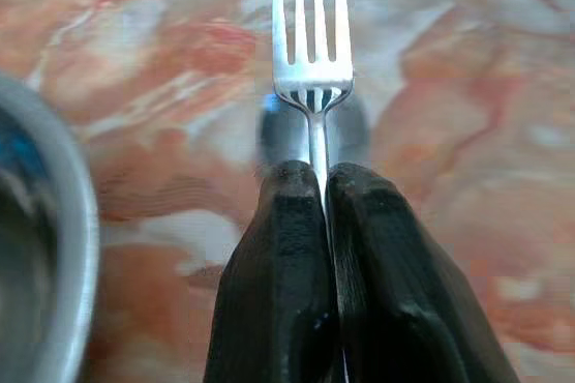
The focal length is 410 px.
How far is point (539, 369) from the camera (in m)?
0.103
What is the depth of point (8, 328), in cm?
11.2
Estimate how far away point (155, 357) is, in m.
0.117
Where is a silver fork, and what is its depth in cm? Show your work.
Position in the image: (315, 85)
Edge pixels: (274, 81), (351, 75)
Span in pixels = sqrt((351 - 274)^2 + (81 - 75)^2) = 77 px
Physical span ≈ 2.6 cm
Depth = focal length * physical span / span in pixels = 410 * 2.6 / 77 = 13.8 cm
